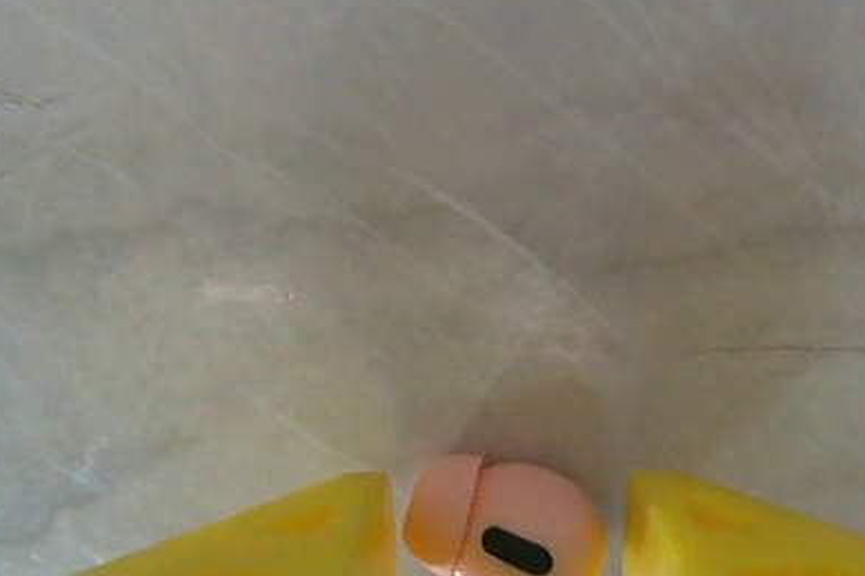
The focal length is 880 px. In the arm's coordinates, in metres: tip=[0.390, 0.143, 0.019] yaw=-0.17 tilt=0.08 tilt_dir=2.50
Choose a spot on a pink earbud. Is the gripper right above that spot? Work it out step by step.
Pink earbud: at (503, 541)
Spot straight below the gripper: (506, 514)
Offset right in the image ≈ 0.000 m
Offset up in the image ≈ -0.003 m
Image right, in the arm's axes = (cos(yaw), sin(yaw)) = (cos(-0.17), sin(-0.17)) = (0.986, -0.169)
Image up, in the arm's axes = (-sin(yaw), cos(yaw)) = (0.169, 0.986)
Move = offset right × image right + offset up × image up = 0.000 × (0.986, -0.169) + (-0.003) × (0.169, 0.986) = (-0.001, -0.003) m
Target = tip + move = (0.390, 0.143) + (-0.001, -0.003) = (0.389, 0.140) m
Length of the move = √((-0.001)² + (-0.003)²) = 0.003 m
Lined up (within 0.02 m)? 0.003 < 0.02, so yes
